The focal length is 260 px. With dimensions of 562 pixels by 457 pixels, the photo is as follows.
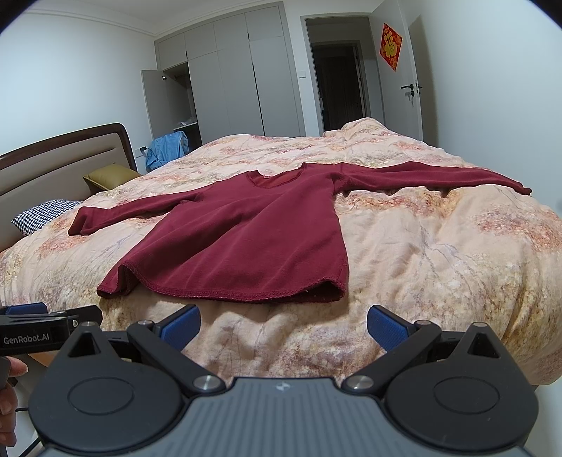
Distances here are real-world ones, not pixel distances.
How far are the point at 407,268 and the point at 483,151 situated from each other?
6.623ft

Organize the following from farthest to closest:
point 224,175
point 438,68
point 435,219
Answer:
point 438,68 > point 224,175 > point 435,219

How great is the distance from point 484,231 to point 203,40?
3.576m

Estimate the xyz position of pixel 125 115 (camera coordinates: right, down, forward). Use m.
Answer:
(-1.742, -1.415, 2.213)

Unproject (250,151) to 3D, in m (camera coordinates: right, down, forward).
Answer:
(-0.201, -0.549, 1.476)

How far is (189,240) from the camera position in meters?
0.349

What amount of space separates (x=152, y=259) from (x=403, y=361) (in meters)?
0.311

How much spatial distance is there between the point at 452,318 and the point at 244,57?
3329mm

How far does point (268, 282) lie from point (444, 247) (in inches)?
8.55

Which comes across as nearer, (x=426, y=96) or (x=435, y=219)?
(x=435, y=219)

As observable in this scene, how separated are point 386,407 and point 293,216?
0.348 metres

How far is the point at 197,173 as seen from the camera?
101.8cm

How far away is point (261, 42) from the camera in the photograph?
7.903ft

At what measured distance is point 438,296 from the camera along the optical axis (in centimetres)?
21.0

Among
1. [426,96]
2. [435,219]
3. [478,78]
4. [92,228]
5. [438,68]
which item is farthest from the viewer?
[426,96]

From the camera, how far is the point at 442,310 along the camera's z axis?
197 mm

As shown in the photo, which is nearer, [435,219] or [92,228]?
[435,219]

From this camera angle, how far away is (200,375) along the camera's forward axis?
5.9 centimetres

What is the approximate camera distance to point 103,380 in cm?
4.6

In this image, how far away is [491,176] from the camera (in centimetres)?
44.1

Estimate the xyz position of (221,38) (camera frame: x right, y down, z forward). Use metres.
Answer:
(-0.769, -2.541, 2.406)

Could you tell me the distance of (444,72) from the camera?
5.543ft

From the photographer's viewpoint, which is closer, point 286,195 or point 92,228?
point 286,195
